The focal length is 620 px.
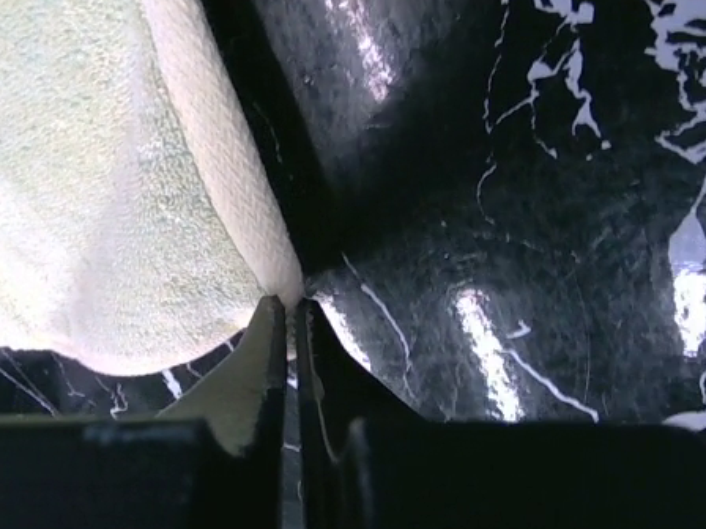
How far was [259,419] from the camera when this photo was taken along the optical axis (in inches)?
3.09

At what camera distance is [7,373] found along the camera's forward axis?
0.261m

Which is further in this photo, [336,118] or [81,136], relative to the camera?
[81,136]

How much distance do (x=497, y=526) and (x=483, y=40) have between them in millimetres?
90

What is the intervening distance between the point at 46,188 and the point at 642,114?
14.3 cm

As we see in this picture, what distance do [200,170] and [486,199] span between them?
61mm

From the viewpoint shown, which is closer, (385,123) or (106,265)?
(385,123)

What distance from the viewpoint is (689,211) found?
0.375 ft

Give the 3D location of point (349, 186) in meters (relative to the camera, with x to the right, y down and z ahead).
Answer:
(-0.001, -0.017, 0.134)

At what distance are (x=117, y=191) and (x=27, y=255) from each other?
0.057 meters

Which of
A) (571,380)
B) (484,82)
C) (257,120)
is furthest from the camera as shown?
(571,380)

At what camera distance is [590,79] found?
0.341ft

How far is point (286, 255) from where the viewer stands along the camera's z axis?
0.471ft

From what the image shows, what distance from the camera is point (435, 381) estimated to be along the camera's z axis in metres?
0.168

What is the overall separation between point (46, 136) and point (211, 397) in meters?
0.098

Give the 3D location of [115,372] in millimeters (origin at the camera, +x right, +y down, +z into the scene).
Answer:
(-80, 36, 204)

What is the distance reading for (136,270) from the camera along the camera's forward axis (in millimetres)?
166

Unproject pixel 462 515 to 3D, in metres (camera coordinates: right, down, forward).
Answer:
(0.005, 0.012, 0.032)

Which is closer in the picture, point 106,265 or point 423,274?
point 423,274

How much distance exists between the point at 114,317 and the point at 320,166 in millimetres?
92

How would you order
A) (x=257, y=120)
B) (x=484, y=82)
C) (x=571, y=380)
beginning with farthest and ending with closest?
(x=571, y=380), (x=257, y=120), (x=484, y=82)

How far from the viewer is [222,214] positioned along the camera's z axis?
0.457 ft

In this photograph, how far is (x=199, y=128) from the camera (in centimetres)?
12.6
